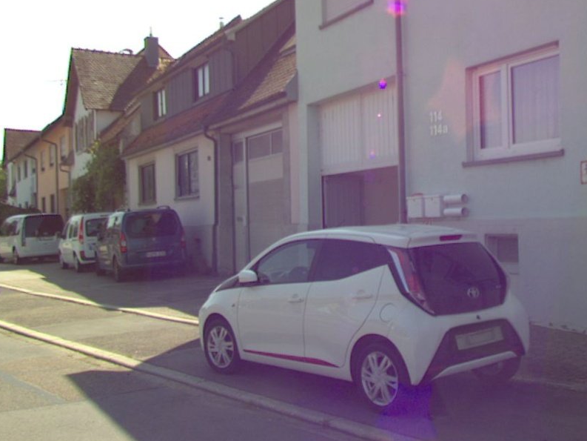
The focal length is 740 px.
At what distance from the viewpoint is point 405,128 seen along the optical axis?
450 inches

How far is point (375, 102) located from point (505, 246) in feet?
22.5

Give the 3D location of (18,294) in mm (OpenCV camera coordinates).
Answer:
(-5307, 1400, 14861)

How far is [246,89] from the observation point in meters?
16.7

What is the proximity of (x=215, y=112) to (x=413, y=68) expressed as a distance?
26.9 feet

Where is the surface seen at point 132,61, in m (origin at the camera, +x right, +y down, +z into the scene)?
(-7.44, -7.20, 35.22)

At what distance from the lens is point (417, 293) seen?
5.61m

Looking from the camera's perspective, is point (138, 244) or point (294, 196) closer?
point (294, 196)

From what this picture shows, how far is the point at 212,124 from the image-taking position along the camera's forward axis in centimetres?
1929

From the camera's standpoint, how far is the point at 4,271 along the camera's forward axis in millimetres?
20837

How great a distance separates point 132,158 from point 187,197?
20.8 ft

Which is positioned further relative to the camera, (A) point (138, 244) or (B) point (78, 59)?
(B) point (78, 59)

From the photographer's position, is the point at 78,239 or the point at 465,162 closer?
the point at 465,162

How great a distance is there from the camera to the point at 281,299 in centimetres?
682

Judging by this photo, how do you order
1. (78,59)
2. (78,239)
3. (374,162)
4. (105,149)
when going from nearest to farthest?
(374,162) < (78,239) < (105,149) < (78,59)

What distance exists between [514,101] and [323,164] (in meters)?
5.60

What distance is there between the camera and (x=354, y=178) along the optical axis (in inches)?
594

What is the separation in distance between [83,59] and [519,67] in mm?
27975

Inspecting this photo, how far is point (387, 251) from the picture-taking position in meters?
5.92

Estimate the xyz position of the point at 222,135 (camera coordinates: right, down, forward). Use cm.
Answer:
(-179, -212, 1910)

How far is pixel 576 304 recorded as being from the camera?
8.45 metres

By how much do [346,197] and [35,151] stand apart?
39.8 metres

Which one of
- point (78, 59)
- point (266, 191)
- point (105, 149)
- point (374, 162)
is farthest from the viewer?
point (78, 59)
